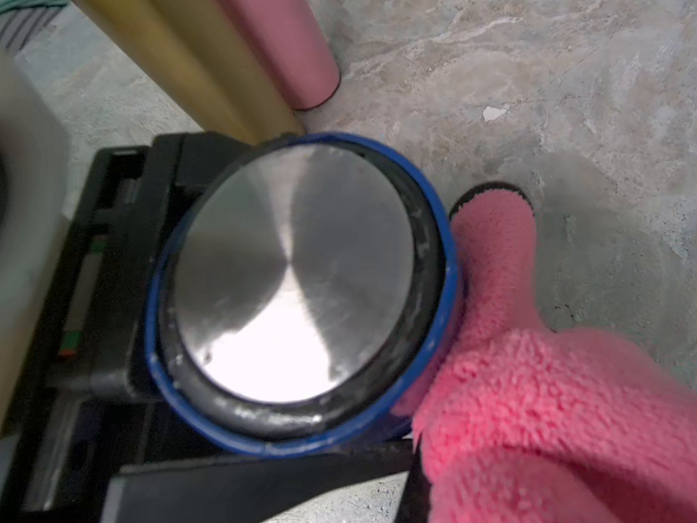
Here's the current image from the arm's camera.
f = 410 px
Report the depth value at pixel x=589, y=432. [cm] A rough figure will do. 6 centimetres
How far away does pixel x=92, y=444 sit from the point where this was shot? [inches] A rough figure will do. 5 inches
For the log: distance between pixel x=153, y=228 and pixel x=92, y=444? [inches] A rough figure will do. 2 inches
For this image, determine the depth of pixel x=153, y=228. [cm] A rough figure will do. 12 centimetres
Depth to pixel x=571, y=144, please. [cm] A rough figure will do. 30 centimetres
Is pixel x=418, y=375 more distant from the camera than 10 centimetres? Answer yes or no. no
